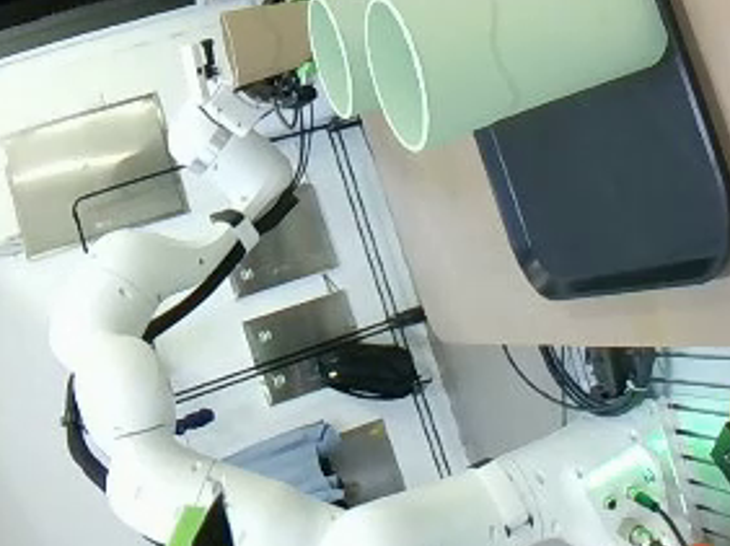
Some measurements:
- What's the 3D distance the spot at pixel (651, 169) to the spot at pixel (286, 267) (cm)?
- 369.0 cm
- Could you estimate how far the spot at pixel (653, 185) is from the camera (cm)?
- 57.8 cm
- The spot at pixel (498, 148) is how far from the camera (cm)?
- 80.5 cm
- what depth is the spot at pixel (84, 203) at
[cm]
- 410.6 cm
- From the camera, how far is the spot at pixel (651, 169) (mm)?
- 577 mm
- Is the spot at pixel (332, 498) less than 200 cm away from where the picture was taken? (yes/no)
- No
